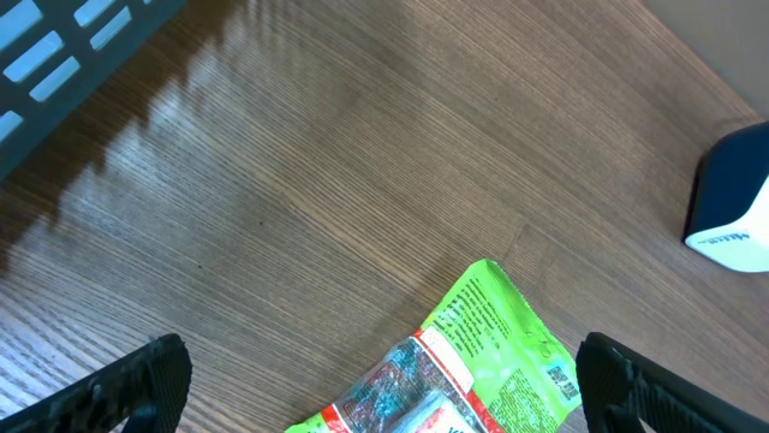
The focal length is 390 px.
[request] Sideways move to line up with the green packet seen at [482, 356], please.
[reply] right: 6.6cm
[request] Along the viewing direction, how far away is the green packet seen at [482, 356]?
[reply] roughly 26.1cm
